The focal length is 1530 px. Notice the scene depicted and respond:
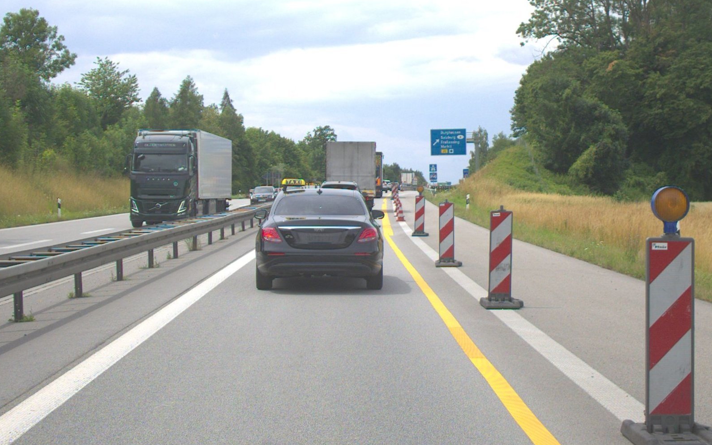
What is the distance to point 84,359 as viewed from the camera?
13481 millimetres

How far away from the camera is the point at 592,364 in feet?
43.1

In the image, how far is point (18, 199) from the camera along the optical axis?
246 feet

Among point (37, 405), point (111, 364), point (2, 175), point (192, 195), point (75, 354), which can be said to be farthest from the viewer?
point (2, 175)

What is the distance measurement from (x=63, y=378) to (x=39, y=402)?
1.23 metres

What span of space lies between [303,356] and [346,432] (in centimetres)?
414

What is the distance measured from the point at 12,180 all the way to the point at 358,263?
198 ft

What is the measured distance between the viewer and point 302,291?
21.8 m

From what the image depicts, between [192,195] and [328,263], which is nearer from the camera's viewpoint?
[328,263]

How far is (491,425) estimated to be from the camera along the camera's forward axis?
32.4ft

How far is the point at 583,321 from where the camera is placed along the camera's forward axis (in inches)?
678

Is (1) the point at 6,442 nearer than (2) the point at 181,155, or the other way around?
(1) the point at 6,442

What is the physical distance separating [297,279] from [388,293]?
1337 millimetres

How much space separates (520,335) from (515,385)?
3740 millimetres

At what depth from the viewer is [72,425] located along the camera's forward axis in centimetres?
969

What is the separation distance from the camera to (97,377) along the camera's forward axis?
12081 millimetres

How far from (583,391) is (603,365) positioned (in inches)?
69.0

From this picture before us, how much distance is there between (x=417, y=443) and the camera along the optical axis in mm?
9091

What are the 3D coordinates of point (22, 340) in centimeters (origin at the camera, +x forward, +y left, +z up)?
(1599, 348, -122)

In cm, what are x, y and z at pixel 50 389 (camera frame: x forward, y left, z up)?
(1135, 226, -123)

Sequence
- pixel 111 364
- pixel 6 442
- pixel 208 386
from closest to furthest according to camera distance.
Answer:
pixel 6 442
pixel 208 386
pixel 111 364

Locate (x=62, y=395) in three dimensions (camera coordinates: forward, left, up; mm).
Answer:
(11048, 2113, -1235)

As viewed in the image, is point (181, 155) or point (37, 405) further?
point (181, 155)
